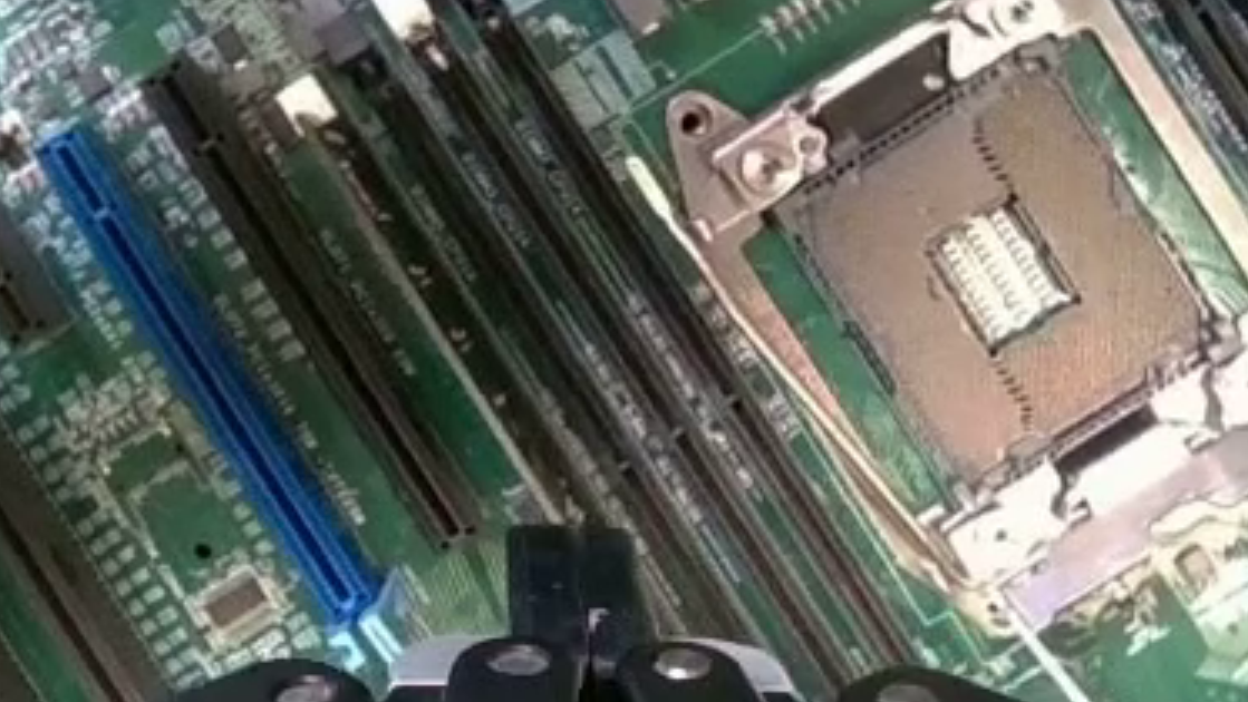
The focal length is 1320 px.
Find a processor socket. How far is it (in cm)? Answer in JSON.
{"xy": [998, 255], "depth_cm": 21.1}
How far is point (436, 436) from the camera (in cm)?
21.7
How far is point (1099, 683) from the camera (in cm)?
21.3
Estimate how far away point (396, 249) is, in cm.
21.5
